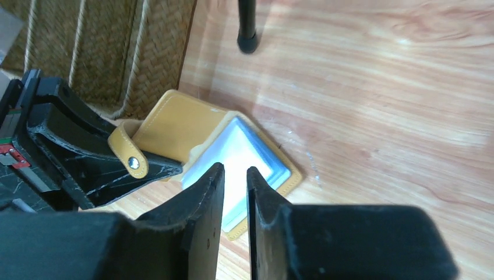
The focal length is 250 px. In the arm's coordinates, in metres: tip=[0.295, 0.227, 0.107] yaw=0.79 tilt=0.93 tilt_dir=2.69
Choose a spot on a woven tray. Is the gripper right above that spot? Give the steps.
Woven tray: at (108, 44)
Spot straight below the gripper: (270, 158)
Gap right in the image ≈ -0.183 m
Gap up in the image ≈ 0.122 m
Image right, in the arm's axes = (cos(yaw), sin(yaw)) = (cos(0.79), sin(0.79)) = (0.704, 0.710)
Image up, in the arm's axes = (-sin(yaw), cos(yaw)) = (-0.710, 0.704)
Move = gap right * image right + gap up * image up = -0.183 * (0.704, 0.710) + 0.122 * (-0.710, 0.704) = (-0.215, -0.044) m
New position = tip + move = (0.295, 0.227) + (-0.215, -0.044) = (0.080, 0.183) m
Length of the move = sqrt((-0.215)^2 + (-0.044)^2) = 0.219 m
Lined up (within 0.02 m)? 0.219 >= 0.02, so no
